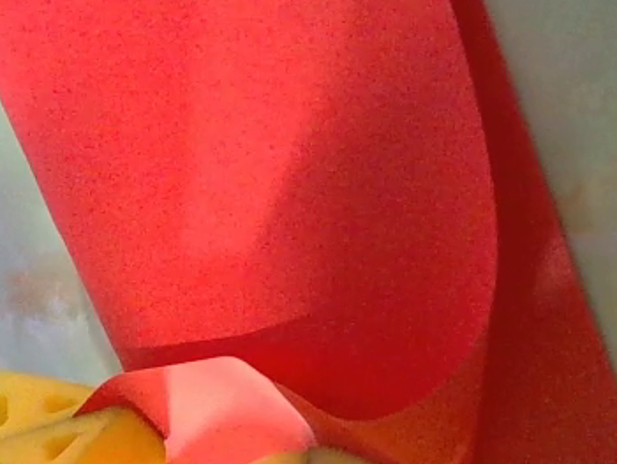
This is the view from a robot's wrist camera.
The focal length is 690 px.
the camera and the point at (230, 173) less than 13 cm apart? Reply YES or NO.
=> YES.
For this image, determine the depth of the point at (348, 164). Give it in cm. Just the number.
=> 7.2
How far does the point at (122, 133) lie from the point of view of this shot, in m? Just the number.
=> 0.105
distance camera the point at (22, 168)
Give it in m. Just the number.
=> 0.143
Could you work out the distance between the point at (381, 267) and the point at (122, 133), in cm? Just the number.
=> 5.2
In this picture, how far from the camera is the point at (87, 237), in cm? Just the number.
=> 12.8
